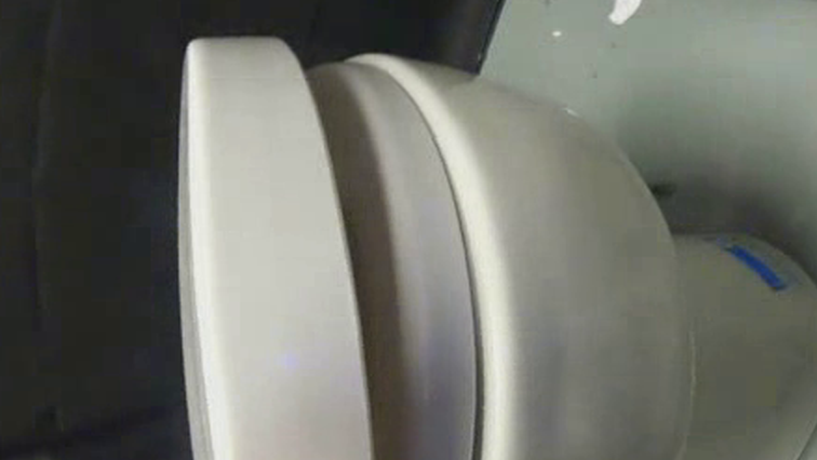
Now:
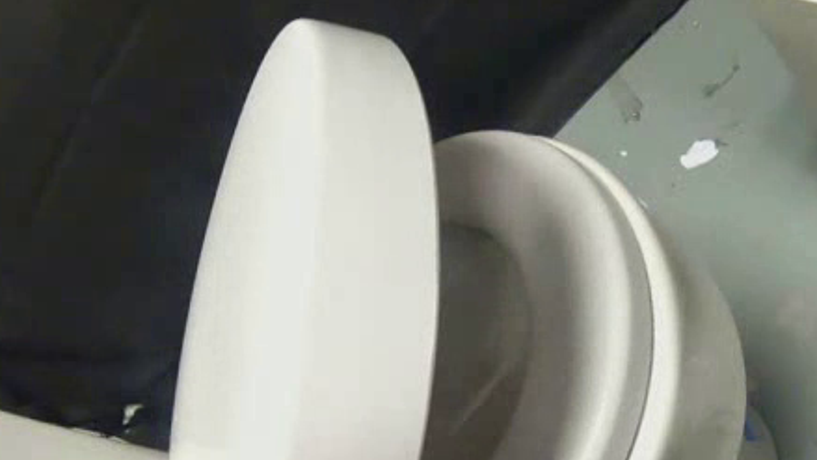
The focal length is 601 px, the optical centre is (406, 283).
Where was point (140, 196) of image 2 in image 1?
[139, 248]
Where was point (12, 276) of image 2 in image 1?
[61, 364]
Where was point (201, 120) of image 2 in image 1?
[157, 158]
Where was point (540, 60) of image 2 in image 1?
out of view
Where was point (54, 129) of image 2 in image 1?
[30, 219]
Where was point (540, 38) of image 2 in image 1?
out of view
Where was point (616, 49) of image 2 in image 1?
out of view
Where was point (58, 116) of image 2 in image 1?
[27, 207]
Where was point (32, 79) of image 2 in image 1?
out of view
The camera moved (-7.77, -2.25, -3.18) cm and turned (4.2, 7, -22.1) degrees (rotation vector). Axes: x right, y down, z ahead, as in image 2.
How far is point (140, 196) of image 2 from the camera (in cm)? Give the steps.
Match in image 1: (139, 248)
Lens distortion: too large to triangulate
Depth ≈ 98.1 cm
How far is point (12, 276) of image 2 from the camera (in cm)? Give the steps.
Match in image 1: (61, 364)
Lens distortion: too large to triangulate
Depth ≈ 96.1 cm
